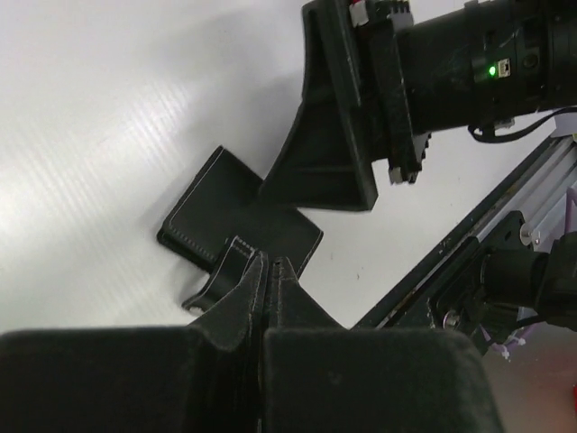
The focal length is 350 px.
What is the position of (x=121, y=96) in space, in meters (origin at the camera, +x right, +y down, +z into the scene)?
(-0.109, -0.080, 0.226)

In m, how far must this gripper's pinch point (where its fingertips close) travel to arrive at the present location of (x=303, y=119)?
0.083

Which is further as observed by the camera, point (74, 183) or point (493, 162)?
point (493, 162)

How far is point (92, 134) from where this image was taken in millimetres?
217

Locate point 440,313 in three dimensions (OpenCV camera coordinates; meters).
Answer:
(0.160, 0.099, 0.375)

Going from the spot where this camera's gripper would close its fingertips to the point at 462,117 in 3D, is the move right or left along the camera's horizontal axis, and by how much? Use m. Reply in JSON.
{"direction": "right", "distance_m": 0.092}

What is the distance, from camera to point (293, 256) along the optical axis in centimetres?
27.3

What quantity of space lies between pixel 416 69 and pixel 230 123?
14.2 centimetres

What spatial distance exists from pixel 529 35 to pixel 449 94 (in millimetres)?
37

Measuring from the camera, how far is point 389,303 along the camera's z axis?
351 mm

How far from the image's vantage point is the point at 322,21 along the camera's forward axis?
0.151 m

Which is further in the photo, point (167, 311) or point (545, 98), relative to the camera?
point (167, 311)

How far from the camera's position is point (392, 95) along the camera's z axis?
166 mm

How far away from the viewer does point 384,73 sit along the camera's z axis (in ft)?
0.533

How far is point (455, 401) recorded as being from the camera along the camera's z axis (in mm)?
30

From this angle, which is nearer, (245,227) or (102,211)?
(102,211)

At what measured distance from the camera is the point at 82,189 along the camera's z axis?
21.4 cm

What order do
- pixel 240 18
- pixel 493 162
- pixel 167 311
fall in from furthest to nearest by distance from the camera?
pixel 493 162 > pixel 240 18 > pixel 167 311

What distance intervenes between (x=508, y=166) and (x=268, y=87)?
13.68 inches

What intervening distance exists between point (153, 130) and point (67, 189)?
0.065 m

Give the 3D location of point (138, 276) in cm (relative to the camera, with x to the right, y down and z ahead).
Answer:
(-10.0, 3.6, 23.0)

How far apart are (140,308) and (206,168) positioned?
0.337 ft

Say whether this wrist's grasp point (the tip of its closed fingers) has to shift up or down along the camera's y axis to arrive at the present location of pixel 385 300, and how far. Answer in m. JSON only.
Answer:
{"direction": "down", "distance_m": 0.060}

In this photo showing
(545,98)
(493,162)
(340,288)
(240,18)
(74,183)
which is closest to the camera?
(545,98)

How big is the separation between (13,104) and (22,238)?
0.250ft

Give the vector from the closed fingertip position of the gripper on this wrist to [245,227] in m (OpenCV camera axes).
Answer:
(-0.026, -0.014, 0.105)

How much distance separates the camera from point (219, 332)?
72mm
